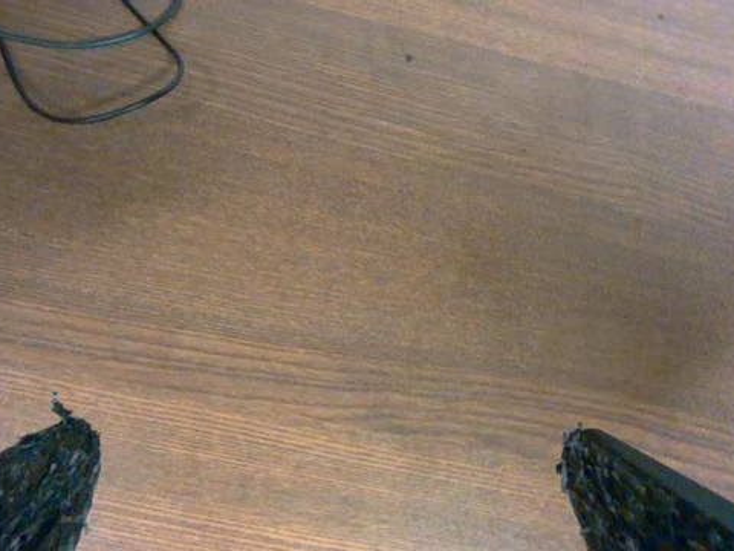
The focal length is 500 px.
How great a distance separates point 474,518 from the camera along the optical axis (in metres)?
0.26

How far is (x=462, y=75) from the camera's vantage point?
351mm

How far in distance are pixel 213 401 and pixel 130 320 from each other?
0.06 m

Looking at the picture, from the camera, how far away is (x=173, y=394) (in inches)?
9.98

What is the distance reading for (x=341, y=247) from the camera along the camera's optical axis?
0.969 ft

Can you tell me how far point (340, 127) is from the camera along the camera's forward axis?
321 millimetres

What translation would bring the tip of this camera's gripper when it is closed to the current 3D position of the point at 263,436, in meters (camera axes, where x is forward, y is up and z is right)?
(0.160, -0.050, -0.048)

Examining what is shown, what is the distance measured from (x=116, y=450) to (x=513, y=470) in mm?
207

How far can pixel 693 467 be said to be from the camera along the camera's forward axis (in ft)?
0.95

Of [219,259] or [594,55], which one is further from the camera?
[594,55]

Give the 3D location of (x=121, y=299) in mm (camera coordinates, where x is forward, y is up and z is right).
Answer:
(263, -13, -134)

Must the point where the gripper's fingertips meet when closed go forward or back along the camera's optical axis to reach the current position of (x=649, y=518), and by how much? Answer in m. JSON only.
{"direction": "back", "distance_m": 0.018}

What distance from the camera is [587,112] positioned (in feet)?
1.18

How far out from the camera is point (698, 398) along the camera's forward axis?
0.30 meters

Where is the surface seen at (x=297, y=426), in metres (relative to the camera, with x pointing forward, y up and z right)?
(0.260, -0.079, -0.037)

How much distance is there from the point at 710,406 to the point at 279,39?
359 millimetres

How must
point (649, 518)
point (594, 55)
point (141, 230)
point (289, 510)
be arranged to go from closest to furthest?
point (649, 518) < point (289, 510) < point (141, 230) < point (594, 55)

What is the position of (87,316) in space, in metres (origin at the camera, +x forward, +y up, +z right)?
(0.258, -0.022, -0.150)

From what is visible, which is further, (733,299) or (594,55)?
(594,55)

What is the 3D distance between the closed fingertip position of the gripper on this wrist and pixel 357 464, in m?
0.18

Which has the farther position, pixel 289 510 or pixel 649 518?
pixel 289 510

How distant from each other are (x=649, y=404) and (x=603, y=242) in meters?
0.10

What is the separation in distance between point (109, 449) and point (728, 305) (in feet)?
1.24

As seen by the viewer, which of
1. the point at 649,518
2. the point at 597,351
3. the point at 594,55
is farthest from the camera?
the point at 594,55

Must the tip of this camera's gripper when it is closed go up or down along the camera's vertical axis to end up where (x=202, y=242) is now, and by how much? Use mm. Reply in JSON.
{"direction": "up", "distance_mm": 53}

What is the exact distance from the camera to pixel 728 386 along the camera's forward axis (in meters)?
0.31

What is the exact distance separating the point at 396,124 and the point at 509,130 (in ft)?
0.26
